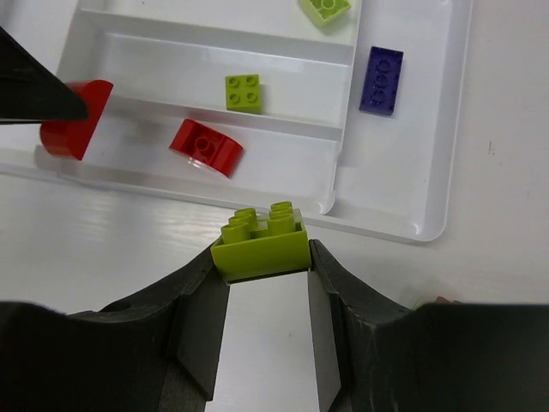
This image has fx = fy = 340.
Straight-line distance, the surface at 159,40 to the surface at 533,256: 417 mm.
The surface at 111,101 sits 322 mm from the camera.
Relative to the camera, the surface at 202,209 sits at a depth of 316 mm.
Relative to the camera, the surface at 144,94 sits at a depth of 332 mm.
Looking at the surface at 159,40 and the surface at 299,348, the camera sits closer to the surface at 299,348.
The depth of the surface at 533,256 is 305 mm.
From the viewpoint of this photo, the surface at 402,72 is 332 mm away.
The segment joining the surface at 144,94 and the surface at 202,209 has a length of 130 mm.
